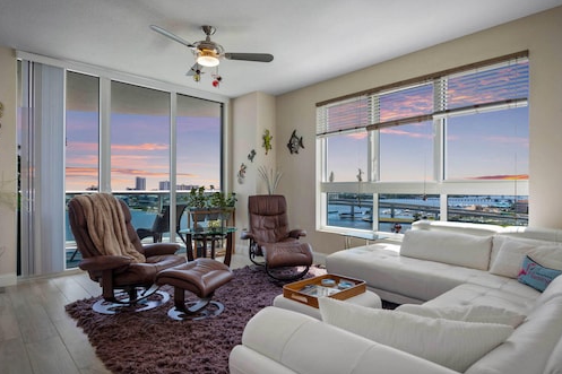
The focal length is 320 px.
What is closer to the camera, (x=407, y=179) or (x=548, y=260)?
(x=548, y=260)

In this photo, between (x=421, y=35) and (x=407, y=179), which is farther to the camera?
(x=407, y=179)

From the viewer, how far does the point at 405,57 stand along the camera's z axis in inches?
150

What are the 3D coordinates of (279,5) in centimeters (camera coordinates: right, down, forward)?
(0, -158, 279)

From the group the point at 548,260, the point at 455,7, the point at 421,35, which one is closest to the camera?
the point at 548,260

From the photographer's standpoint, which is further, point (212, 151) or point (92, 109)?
point (212, 151)

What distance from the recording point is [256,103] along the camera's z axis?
5.43 metres

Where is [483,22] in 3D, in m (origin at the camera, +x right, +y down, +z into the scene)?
(1.95, -1.59, 2.97)

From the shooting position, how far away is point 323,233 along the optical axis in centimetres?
476

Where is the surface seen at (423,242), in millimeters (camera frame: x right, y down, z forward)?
(1387, 537, 3030)

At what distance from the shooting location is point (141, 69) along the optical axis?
450cm

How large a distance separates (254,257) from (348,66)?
3077mm

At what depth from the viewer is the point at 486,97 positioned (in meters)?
3.18

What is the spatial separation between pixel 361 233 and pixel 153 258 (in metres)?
2.45

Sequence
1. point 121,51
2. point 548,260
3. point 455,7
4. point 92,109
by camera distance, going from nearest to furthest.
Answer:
point 548,260 < point 455,7 < point 121,51 < point 92,109

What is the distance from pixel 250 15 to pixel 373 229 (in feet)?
9.88

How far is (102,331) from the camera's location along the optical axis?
2.59m

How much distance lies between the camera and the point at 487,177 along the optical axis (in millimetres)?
3207

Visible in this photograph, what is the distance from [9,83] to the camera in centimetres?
388

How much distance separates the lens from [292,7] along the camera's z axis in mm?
2824

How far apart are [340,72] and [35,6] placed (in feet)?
11.0

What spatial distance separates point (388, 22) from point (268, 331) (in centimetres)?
305

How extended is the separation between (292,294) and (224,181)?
13.2 ft
